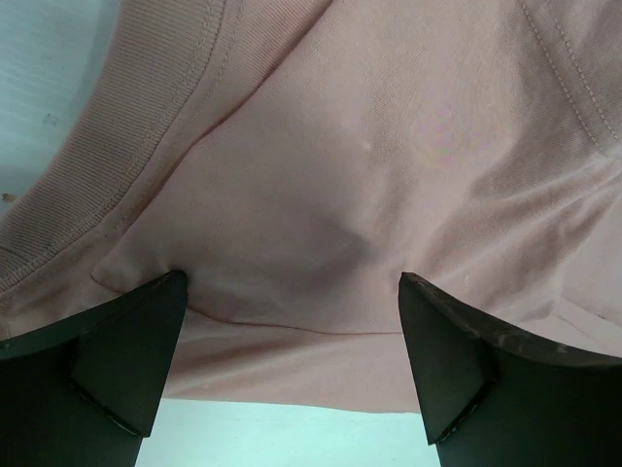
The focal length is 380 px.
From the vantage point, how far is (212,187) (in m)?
0.125

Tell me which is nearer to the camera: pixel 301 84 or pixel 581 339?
pixel 301 84

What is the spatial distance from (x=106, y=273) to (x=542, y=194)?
0.596 feet

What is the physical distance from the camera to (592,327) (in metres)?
0.270

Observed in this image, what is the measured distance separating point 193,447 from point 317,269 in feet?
0.493

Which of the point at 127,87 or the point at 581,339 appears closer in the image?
the point at 127,87

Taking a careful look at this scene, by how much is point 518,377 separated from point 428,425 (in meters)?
0.059

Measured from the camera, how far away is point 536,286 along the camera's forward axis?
0.659ft

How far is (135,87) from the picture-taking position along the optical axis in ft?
0.347

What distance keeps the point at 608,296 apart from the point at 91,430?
11.97 inches

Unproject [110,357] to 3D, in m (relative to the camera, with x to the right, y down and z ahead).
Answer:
(-0.048, 0.030, 0.094)

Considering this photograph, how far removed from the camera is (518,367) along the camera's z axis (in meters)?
0.065

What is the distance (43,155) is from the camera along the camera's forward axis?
0.363 ft

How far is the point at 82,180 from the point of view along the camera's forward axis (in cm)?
11.4

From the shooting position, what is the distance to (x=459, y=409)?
0.294ft

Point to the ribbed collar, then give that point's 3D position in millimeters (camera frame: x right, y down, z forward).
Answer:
[126, 125], at (-50, -32, 108)

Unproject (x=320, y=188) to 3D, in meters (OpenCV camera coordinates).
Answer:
(0.006, -0.018, 0.137)

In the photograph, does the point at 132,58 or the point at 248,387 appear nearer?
the point at 132,58
